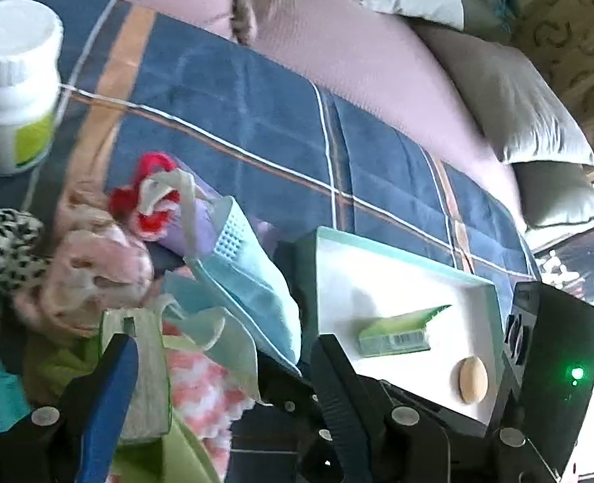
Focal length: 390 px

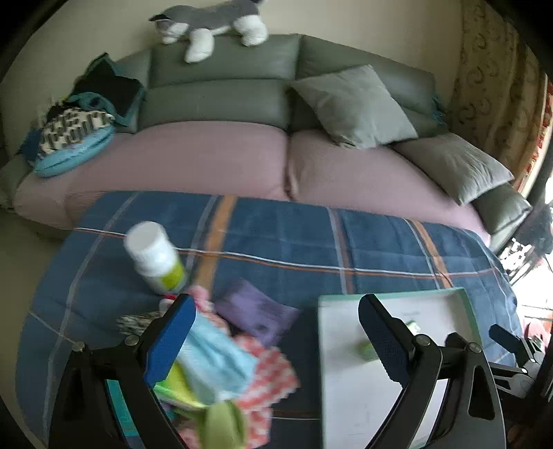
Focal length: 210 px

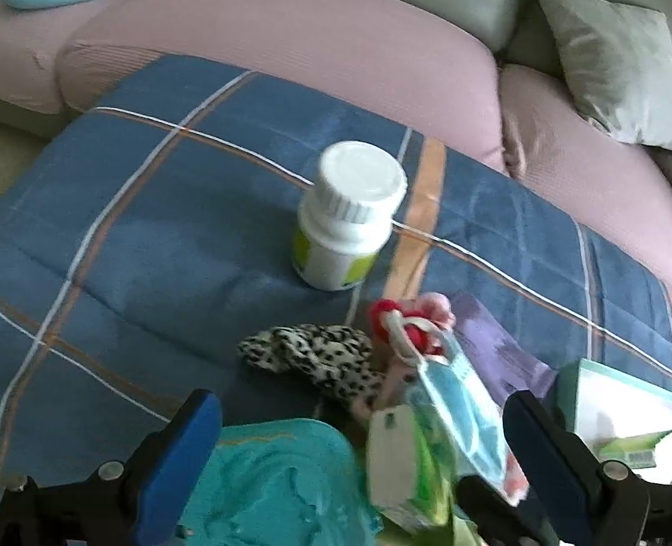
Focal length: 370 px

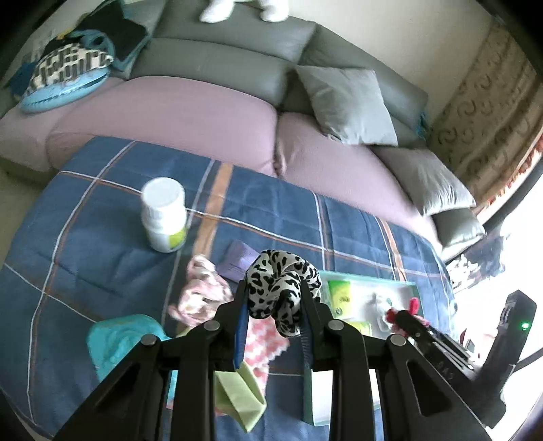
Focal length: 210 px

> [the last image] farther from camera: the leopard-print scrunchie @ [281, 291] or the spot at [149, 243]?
the spot at [149, 243]
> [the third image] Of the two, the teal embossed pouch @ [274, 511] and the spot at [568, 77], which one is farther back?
the spot at [568, 77]
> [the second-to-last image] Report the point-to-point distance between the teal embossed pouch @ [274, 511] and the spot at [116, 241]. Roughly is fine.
21 cm
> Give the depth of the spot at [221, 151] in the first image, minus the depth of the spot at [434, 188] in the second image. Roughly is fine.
-26 cm
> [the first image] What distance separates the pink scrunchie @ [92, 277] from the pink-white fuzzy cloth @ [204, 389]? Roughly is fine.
8 cm
